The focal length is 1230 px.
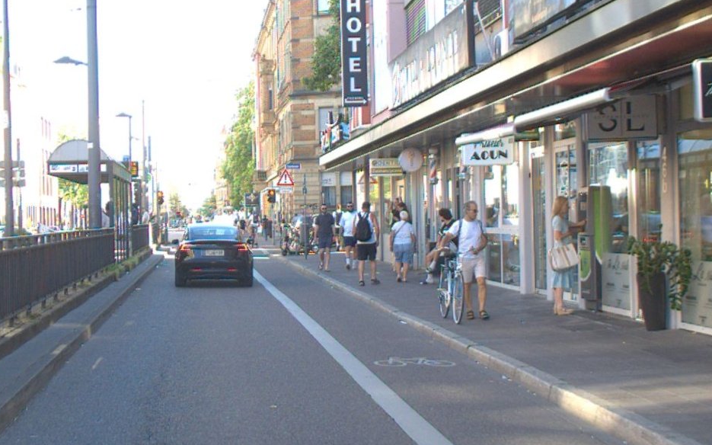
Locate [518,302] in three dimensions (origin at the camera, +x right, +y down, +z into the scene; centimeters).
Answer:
(255, 120, 1993)

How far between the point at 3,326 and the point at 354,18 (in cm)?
2355

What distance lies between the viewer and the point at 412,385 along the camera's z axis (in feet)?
38.1

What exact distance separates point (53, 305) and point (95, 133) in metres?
11.5

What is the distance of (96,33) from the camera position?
27654 mm

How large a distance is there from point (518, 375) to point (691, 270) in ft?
10.7

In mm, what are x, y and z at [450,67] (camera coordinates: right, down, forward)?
(1687, -2670, 22491)

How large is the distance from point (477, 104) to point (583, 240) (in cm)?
372

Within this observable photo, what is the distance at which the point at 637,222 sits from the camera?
53.8 ft

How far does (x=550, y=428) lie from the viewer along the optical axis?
9328 mm

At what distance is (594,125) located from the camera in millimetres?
14961

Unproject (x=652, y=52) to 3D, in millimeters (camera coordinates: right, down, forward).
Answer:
(3499, -1920, 15084)

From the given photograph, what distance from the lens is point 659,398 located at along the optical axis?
10.1m

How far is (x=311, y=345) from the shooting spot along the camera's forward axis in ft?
49.2

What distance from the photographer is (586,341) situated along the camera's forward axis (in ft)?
46.8

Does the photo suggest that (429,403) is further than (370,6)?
No

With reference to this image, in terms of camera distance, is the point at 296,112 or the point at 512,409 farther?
the point at 296,112

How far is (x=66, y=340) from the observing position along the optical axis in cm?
1392

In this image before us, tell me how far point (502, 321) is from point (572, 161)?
304 centimetres

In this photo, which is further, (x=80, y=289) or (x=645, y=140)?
(x=80, y=289)

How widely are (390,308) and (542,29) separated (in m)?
5.66

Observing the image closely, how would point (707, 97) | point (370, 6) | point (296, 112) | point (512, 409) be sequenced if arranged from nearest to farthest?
point (512, 409)
point (707, 97)
point (370, 6)
point (296, 112)

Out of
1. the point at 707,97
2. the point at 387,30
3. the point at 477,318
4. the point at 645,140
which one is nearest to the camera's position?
the point at 707,97
